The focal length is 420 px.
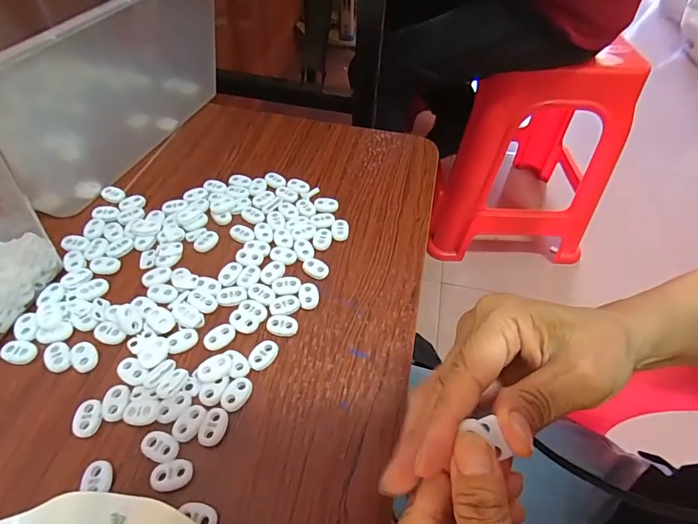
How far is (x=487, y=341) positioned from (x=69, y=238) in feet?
1.11

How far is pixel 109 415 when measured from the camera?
25.9cm

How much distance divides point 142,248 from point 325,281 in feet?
0.51

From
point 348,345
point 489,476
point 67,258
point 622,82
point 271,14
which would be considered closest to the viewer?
point 489,476

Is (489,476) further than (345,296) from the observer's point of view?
No

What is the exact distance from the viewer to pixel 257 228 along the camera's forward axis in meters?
0.36

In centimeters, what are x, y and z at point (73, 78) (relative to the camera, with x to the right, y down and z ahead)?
(-33.4, -22.2, 50.4)

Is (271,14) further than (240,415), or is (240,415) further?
(271,14)

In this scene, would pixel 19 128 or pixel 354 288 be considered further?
pixel 19 128

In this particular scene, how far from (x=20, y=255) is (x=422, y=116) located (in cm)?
88.9

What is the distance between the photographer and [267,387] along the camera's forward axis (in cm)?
28.0

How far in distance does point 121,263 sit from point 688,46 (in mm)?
2440

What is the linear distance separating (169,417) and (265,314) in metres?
0.09

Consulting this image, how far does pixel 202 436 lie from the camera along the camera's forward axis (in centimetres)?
25.3

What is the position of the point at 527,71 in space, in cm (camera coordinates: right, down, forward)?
(31.8, -34.1, 74.3)

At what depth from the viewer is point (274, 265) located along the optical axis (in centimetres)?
33.6

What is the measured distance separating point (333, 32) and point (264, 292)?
5.422 ft

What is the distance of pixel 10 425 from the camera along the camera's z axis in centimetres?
26.2

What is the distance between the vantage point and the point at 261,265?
1.117ft

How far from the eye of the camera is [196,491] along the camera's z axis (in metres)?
0.24

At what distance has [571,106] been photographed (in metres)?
0.79

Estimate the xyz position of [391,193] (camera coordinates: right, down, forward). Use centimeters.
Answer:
(4.2, -6.7, 40.7)

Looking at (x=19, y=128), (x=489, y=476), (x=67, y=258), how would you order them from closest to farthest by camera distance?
(x=489, y=476), (x=67, y=258), (x=19, y=128)
